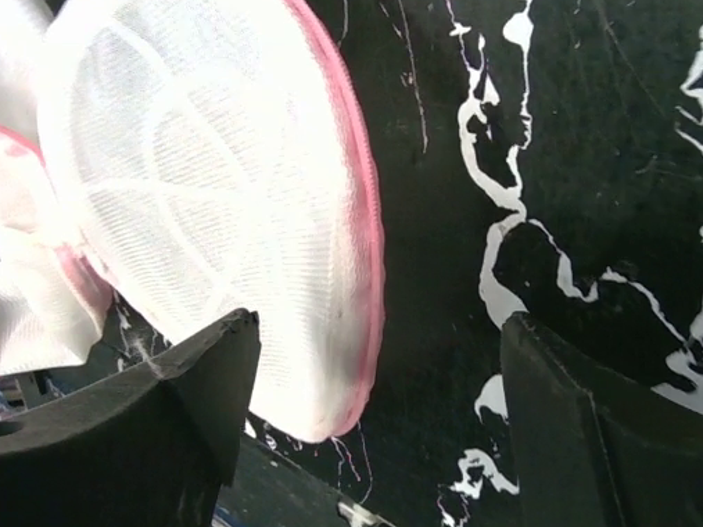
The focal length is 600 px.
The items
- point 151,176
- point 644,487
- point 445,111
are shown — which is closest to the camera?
point 644,487

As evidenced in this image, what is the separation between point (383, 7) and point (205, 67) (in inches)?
2.18

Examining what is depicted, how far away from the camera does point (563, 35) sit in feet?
0.396

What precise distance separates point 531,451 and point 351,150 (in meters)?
0.075

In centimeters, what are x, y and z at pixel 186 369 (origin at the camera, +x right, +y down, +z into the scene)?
(-2.7, 1.8, 10.3)

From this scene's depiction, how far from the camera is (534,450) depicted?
0.348ft

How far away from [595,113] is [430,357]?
0.088 meters

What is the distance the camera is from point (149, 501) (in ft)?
0.285

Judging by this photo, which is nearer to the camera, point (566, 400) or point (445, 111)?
point (566, 400)

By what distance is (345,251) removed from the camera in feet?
0.476

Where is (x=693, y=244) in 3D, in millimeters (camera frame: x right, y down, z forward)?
(71, -4, 118)

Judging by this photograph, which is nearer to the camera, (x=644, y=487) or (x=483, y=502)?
(x=644, y=487)

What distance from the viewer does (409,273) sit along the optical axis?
0.570ft

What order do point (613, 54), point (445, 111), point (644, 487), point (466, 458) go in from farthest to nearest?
point (466, 458)
point (445, 111)
point (613, 54)
point (644, 487)

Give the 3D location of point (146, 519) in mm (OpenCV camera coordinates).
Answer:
(-28, 35, 86)

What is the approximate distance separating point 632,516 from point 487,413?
11.3 cm

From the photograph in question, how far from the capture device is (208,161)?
19.1cm

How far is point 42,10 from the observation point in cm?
23.3

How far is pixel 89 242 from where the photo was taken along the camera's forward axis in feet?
0.823

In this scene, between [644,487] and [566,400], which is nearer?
[644,487]

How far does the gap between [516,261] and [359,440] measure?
103mm

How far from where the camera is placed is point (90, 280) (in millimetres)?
275

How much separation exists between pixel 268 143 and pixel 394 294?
0.057 meters
